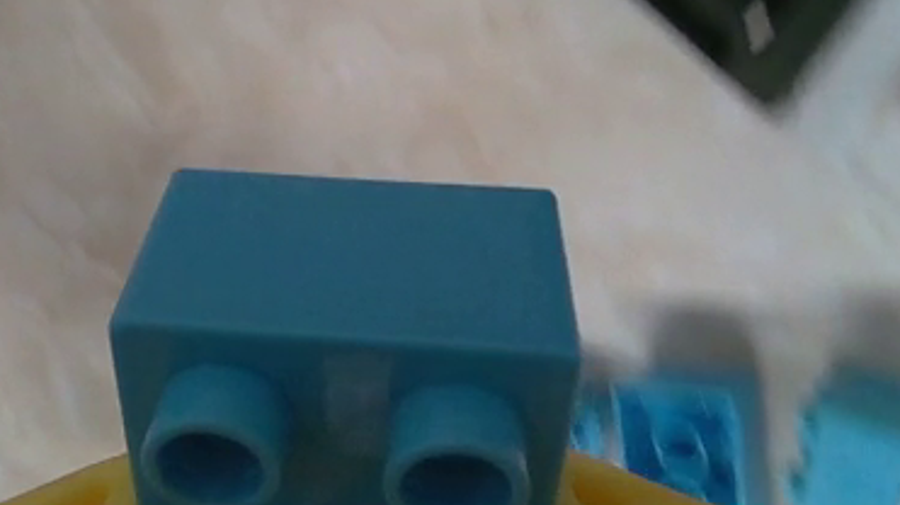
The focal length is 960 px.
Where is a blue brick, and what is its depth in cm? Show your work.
Pixel: (692, 426)
Edge pixels: (622, 457), (762, 444)
Span in pixels = √((762 - 622)² + (457 - 444)²) = 141 px
True span ≈ 3.5 cm
Depth = focal length · true span / span in pixels = 960 · 3.5 / 141 = 23.8 cm
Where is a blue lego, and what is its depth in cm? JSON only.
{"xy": [864, 423], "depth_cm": 20.7}
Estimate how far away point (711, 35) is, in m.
0.206
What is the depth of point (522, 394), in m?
0.065
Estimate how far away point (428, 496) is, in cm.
6.8
